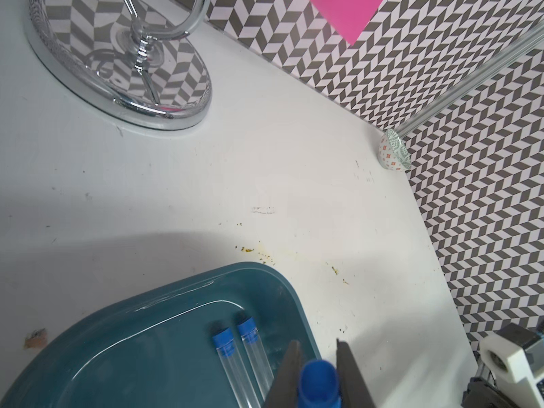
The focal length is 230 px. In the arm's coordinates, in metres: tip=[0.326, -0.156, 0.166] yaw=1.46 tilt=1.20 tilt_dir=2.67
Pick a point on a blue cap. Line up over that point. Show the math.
Blue cap: at (319, 390)
Going straight down, the gripper lands at: (183, 360)
Error right in the image ≈ -0.009 m (measured in the arm's xy plane; from this camera angle, the point appears right of the landing spot)
Error up in the image ≈ -0.014 m
Image right, in the arm's axes = (cos(yaw), sin(yaw)) = (cos(1.46), sin(1.46)) = (0.111, 0.994)
Image up, in the arm's axes = (-sin(yaw), cos(yaw)) = (-0.994, 0.111)
Move = error right × image right + error up × image up = -0.009 × (0.111, 0.994) + (-0.014) × (-0.994, 0.111) = (0.013, -0.010) m
Goal = tip + move = (0.326, -0.156) + (0.013, -0.010) = (0.339, -0.166) m
Distance to move = √(0.013² + (-0.010)²) = 0.016 m
Lined up to begin with (within 0.02 m)? 0.016 < 0.02, so yes
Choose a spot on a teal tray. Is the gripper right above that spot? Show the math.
Teal tray: at (137, 356)
Going straight down, the gripper lands at: (183, 360)
Error right in the image ≈ -0.034 m
Error up in the image ≈ 0.001 m
Image right, in the arm's axes = (cos(yaw), sin(yaw)) = (cos(1.46), sin(1.46)) = (0.111, 0.994)
Image up, in the arm's axes = (-sin(yaw), cos(yaw)) = (-0.994, 0.111)
Move = error right × image right + error up × image up = -0.034 × (0.111, 0.994) + 0.001 × (-0.994, 0.111) = (-0.005, -0.034) m
Goal = tip + move = (0.326, -0.156) + (-0.005, -0.034) = (0.321, -0.190) m
Distance to move = √((-0.005)² + (-0.034)²) = 0.034 m
Lined up (within 0.02 m)? 0.034 ≥ 0.02, so no
